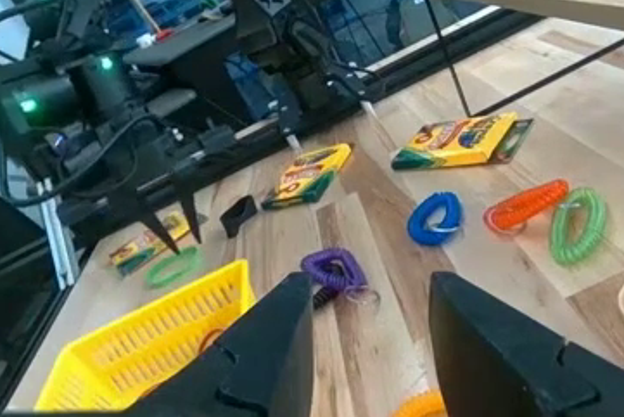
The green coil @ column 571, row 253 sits 33 cm from the camera.
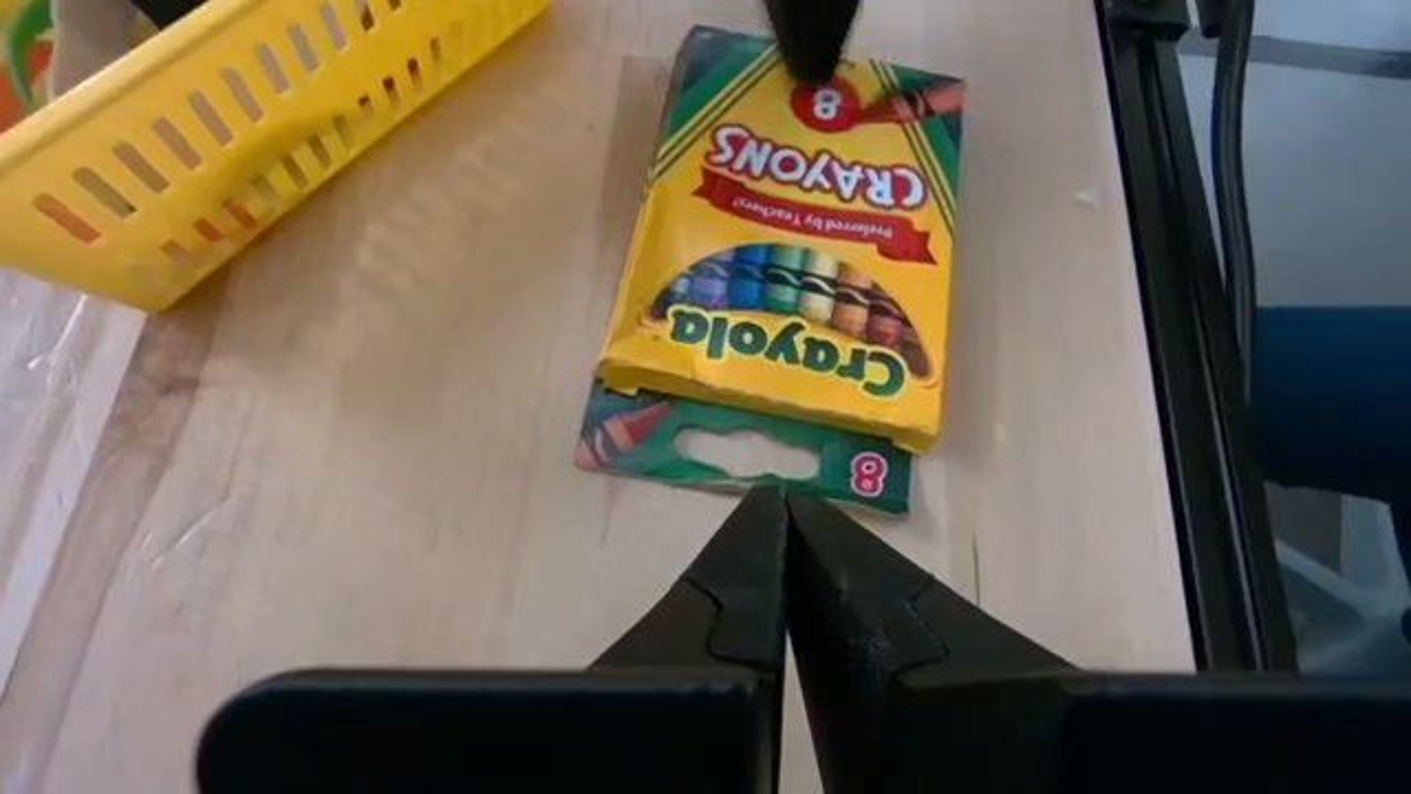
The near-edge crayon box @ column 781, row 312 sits 15 cm from the camera.
